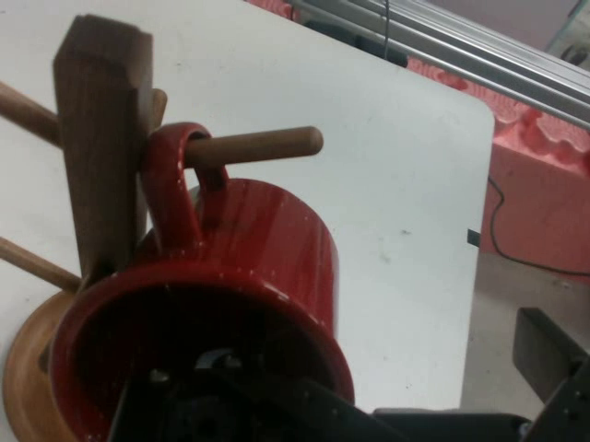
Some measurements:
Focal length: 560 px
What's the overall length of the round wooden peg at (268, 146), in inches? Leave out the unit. 1.8
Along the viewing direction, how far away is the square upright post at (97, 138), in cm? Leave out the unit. 16.7
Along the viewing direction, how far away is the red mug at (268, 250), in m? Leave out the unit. 0.186
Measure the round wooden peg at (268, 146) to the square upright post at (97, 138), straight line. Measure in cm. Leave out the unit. 5.1
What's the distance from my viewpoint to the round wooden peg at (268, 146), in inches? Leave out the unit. 6.9
